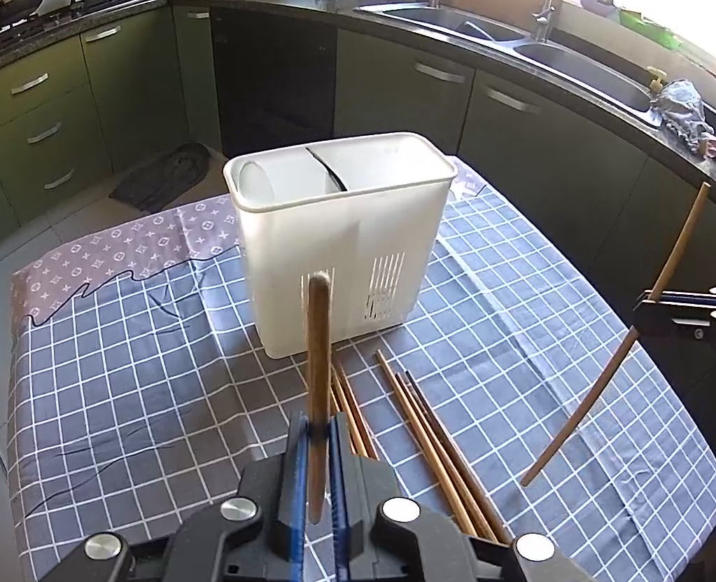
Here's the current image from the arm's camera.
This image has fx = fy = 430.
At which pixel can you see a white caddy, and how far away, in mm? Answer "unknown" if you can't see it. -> (341, 241), 271 millimeters
